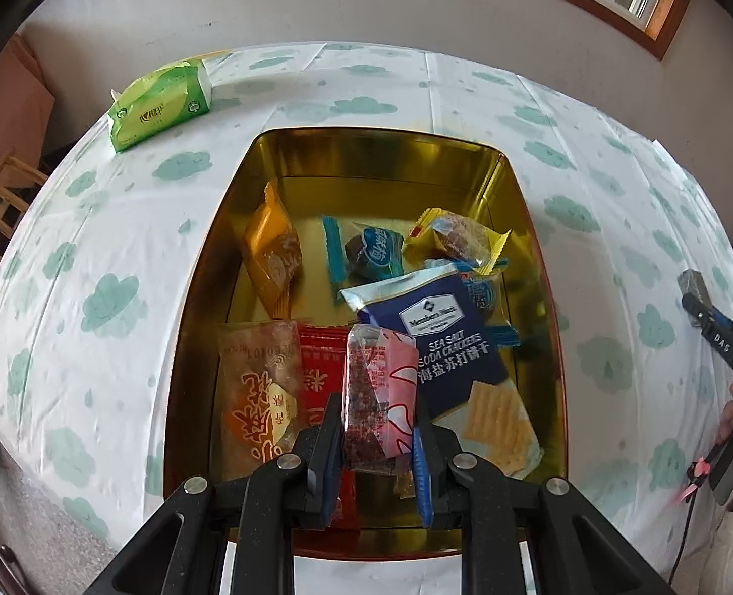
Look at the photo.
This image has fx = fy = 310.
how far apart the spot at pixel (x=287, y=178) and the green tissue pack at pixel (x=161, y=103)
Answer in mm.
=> Roughly 222 millimeters in a straight line.
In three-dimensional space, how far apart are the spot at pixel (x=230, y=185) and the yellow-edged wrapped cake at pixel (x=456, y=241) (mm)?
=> ~138 millimeters
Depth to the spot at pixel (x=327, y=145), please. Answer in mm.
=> I'd estimate 201 millimeters.
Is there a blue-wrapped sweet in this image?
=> Yes
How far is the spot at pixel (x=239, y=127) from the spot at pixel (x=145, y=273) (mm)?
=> Roughly 180 millimeters.
